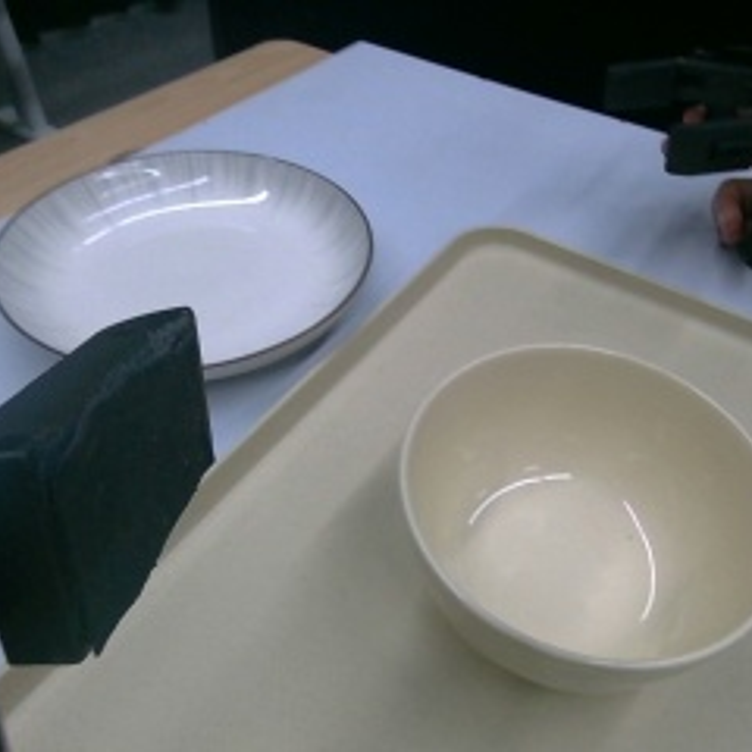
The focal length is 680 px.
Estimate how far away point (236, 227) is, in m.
0.39
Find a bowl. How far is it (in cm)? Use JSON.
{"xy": [593, 509], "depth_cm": 27.9}
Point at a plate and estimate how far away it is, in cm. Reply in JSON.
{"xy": [227, 233], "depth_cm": 38.9}
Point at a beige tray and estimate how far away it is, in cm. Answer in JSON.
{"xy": [286, 650], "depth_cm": 23.2}
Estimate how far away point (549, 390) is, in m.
0.26
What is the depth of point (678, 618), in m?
0.24
